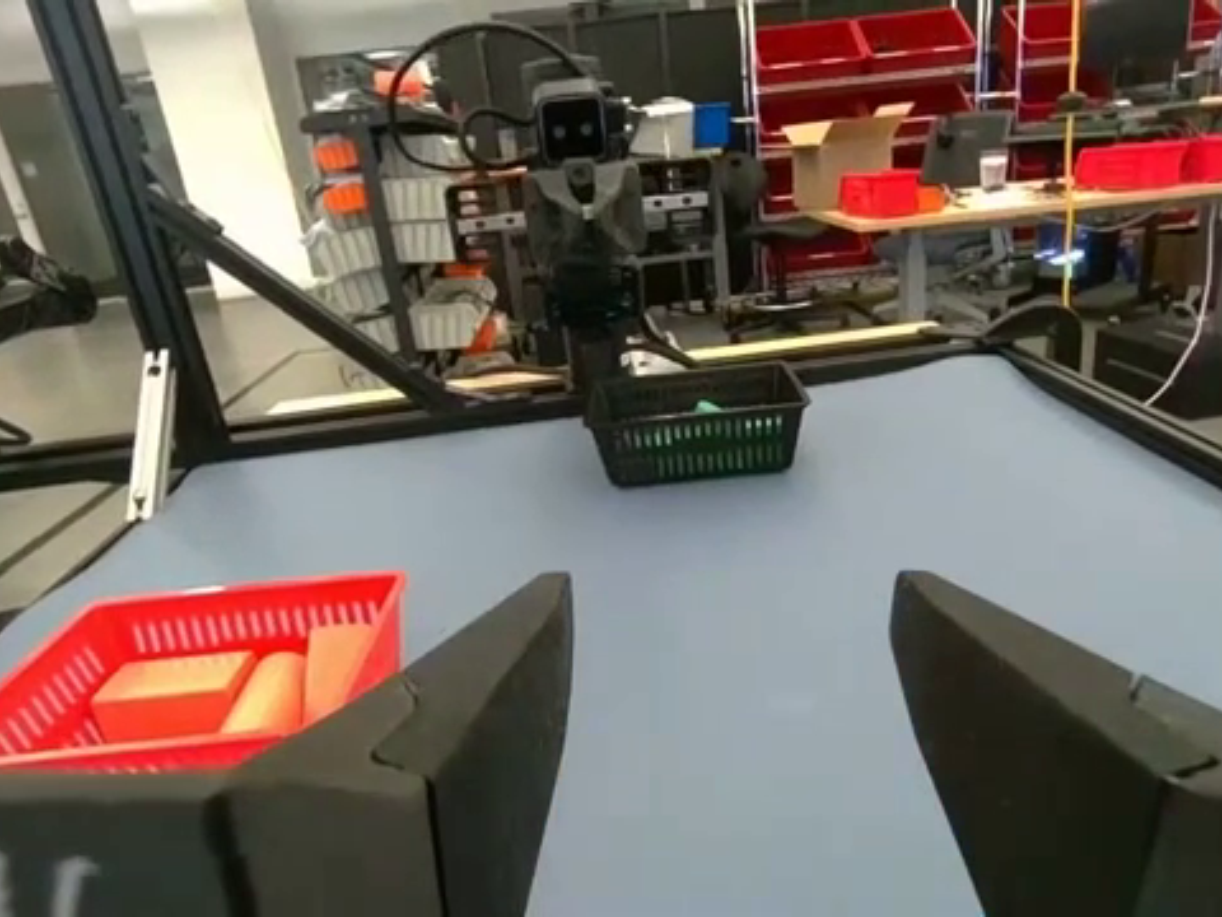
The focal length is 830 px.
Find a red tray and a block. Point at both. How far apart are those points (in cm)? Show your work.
Red tray: at (922, 39), depth ≈ 373.7 cm
Block: at (166, 699), depth ≈ 33.5 cm
Gap across the image ≈ 248.6 cm
Depth gap = 373.7 - 33.5 = 340.2 cm
Straight-line distance = √(gap across the image² + depth gap²) = √(248.6² + 340.2²) = 421.4 cm
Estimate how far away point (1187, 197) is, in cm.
230.3
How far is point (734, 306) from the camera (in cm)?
408.6
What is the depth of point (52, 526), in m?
2.741
